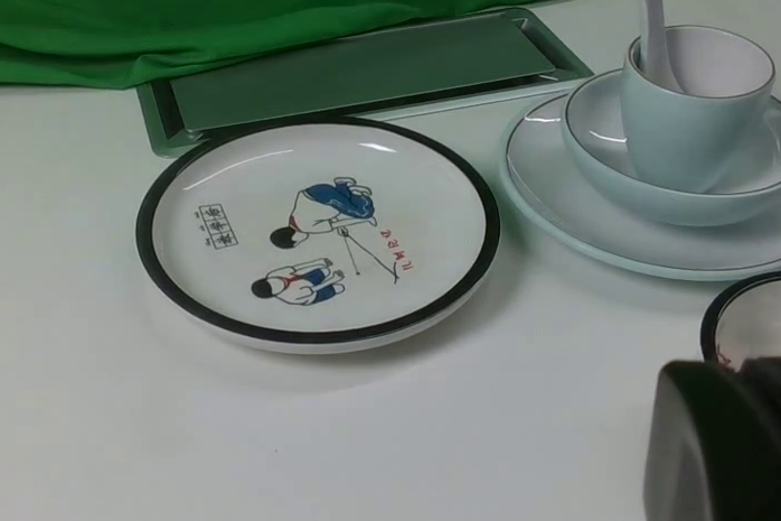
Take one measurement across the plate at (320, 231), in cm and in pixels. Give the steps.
Real size ≈ 18.6 cm
Opposite edges: (139, 254), (499, 221)
Apparent size = √((499 − 139)² + (254 − 221)²) = 362 px
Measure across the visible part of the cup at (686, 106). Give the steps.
Real size ≈ 6.9 cm
Opposite edges: (621, 92), (756, 122)
Apparent size = √((756 − 621)² + (122 − 92)²) = 138 px
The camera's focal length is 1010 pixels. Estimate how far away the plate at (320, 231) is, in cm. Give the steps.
Depth = focal length × real size ÷ apparent size = 1010 × 18.6 ÷ 362 = 51.9 cm
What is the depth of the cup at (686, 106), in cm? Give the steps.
Depth = focal length × real size ÷ apparent size = 1010 × 6.9 ÷ 138 = 50.5 cm
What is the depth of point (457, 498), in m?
0.418
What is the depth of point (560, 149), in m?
0.602
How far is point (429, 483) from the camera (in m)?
0.424
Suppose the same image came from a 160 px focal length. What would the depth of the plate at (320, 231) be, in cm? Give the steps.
Depth = focal length × real size ÷ apparent size = 160 × 18.6 ÷ 362 = 8.2 cm
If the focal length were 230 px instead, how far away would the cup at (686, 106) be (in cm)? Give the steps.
Depth = focal length × real size ÷ apparent size = 230 × 6.9 ÷ 138 = 11.5 cm
